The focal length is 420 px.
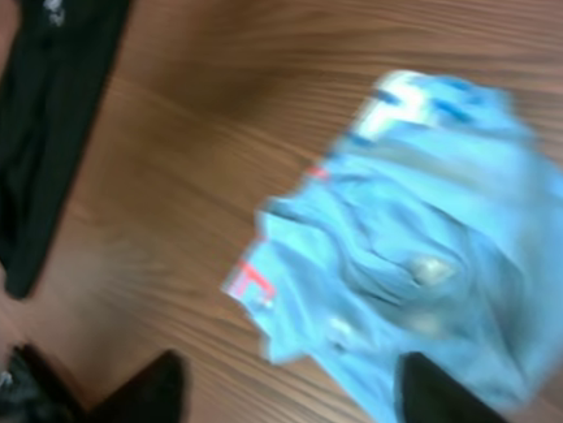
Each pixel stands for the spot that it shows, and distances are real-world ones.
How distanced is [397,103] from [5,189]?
1.865 feet

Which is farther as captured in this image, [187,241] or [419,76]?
[187,241]

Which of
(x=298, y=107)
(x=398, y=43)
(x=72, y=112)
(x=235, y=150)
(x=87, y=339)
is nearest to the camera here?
(x=398, y=43)

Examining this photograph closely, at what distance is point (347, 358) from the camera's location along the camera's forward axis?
30.2cm

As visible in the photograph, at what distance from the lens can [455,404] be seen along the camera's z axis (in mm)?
67

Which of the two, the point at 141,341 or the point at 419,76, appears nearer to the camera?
the point at 419,76

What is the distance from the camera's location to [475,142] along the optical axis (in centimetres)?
24.8

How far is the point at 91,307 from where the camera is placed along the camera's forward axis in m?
0.498

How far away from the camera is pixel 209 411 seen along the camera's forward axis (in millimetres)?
397

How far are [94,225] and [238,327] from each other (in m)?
0.239

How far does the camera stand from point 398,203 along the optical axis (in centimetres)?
26.6

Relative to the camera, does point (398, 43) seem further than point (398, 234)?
Yes

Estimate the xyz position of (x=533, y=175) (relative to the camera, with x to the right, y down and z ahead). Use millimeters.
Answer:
(148, -21, 242)

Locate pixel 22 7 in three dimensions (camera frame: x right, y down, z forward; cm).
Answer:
(-37.0, -29.2, 61.1)

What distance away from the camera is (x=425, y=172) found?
25.2 cm

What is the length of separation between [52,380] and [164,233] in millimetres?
253

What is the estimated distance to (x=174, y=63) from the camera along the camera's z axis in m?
0.465

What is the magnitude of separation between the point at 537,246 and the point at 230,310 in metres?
0.260

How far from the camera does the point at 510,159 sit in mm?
240

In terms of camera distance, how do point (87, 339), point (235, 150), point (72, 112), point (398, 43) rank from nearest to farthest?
1. point (398, 43)
2. point (235, 150)
3. point (87, 339)
4. point (72, 112)

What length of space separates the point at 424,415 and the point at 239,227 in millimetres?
328

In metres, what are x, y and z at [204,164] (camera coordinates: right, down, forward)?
(-0.077, -0.047, 0.429)

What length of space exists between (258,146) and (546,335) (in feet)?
0.892
